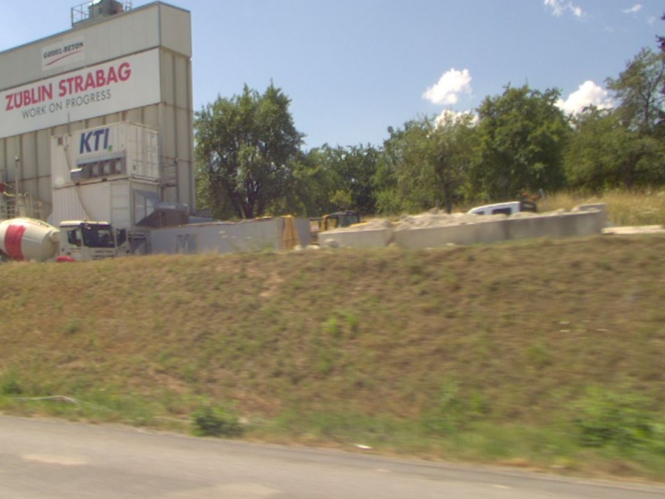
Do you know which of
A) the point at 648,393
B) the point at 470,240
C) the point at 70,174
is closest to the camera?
the point at 648,393

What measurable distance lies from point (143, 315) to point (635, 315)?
8.90 m

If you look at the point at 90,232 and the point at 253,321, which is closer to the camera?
the point at 253,321

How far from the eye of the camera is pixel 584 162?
184ft

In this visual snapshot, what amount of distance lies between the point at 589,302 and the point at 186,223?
31.3 m

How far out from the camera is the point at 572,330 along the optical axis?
38.3ft

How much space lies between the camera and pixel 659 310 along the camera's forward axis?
457 inches

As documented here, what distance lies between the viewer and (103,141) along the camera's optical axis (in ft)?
130

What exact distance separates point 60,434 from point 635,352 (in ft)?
25.6

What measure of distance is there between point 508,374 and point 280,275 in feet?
18.1

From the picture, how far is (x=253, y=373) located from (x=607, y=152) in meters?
47.9

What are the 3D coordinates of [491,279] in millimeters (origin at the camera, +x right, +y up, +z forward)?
(2671, -514, 13229)

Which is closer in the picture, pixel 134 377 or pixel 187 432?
pixel 187 432

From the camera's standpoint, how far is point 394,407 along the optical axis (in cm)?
1086

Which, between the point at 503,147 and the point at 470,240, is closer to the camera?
the point at 470,240

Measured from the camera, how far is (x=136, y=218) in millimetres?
38660

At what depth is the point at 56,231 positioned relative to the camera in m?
36.0

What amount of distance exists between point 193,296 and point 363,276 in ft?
11.6

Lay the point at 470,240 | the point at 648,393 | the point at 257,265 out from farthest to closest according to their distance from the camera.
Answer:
1. the point at 470,240
2. the point at 257,265
3. the point at 648,393

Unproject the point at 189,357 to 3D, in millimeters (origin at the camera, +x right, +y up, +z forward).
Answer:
(-2619, -1895, 13275)

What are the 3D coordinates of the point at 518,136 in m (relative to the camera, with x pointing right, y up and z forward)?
(12.59, 7.44, 54.24)

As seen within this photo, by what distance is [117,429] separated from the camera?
8.64m

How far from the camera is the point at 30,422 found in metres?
8.95
